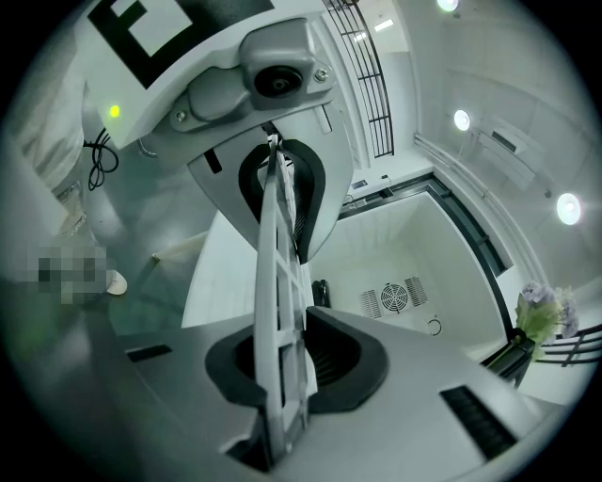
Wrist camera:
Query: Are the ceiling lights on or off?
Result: They are on.
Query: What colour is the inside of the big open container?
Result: White or off-white.
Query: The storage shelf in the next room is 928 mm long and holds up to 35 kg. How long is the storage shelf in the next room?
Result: The storage shelf in the next room is 928 mm long.
Query: please estimate depth for the fan grille at (395, 298)
Result: 0.359 meters
Query: Given the spot at (417, 145) and the spot at (287, 128), return the one closer to the camera.
Result: the spot at (287, 128)
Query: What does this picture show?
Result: A fisheye view past a grey gripper shows an open white bin-like container with a round vent inside, in a room with ceiling lights and some flowers at the right.
